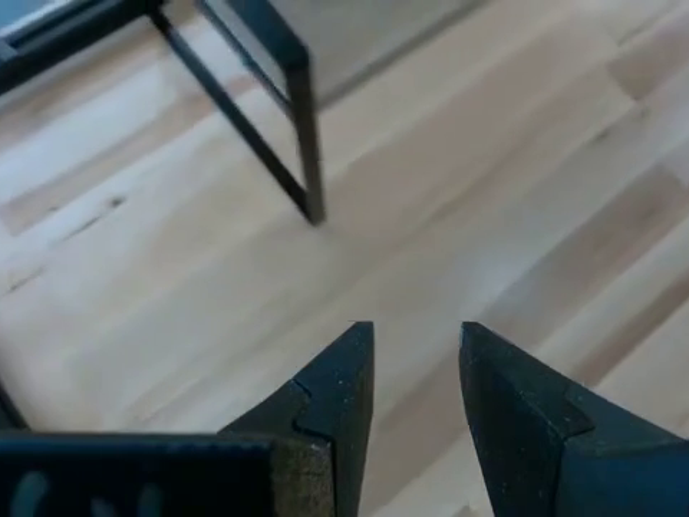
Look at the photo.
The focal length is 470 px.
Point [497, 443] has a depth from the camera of 7.9 centimetres.
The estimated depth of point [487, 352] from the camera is 8.5 centimetres.
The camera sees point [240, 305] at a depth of 31.1 centimetres.
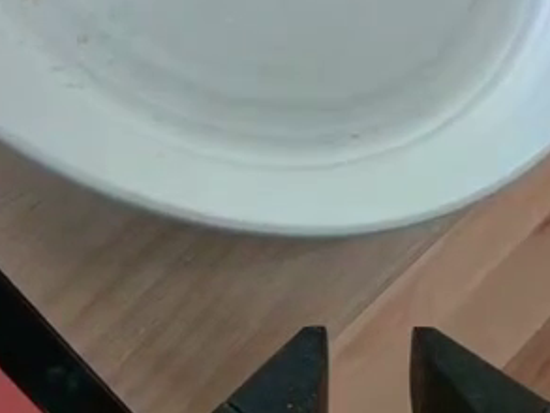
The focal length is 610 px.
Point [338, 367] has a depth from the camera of 30.6 centimetres.
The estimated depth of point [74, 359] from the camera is 11.7 centimetres.
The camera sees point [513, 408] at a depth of 7.0 centimetres.
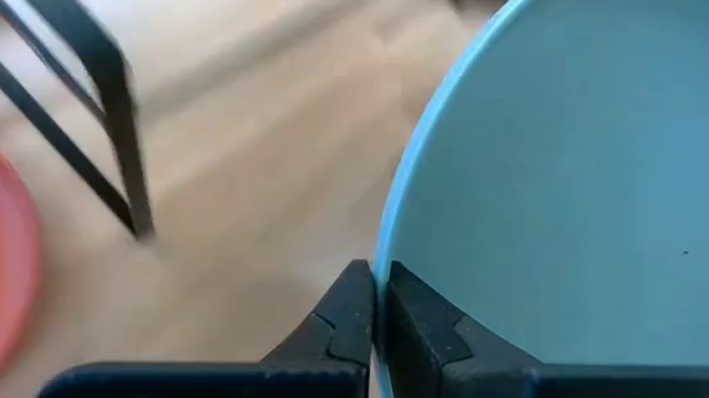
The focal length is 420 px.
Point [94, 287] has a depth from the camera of 24.6 centimetres.
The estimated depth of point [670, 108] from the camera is 13.0 centimetres.
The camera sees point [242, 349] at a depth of 26.4 centimetres.
